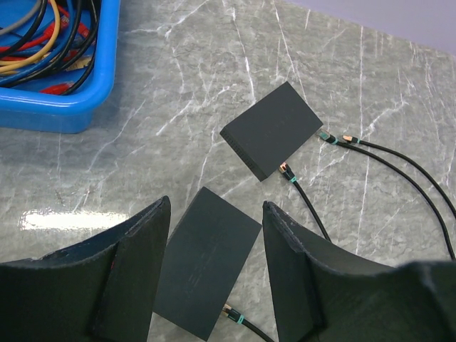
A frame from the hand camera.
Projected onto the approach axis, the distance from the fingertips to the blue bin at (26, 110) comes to 4 inches.
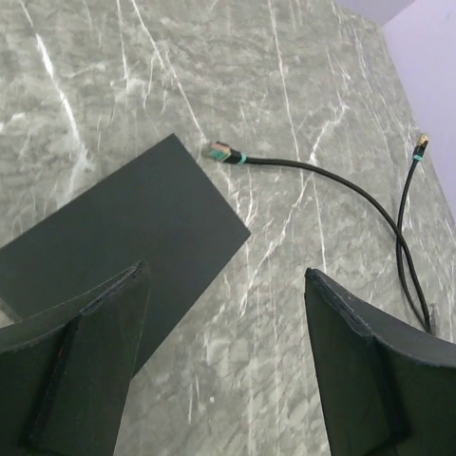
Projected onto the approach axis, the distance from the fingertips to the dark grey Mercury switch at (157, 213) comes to 3 inches.
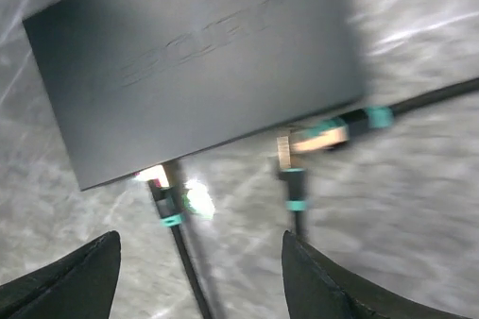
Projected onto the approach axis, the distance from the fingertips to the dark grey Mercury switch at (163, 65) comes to 3 inches.
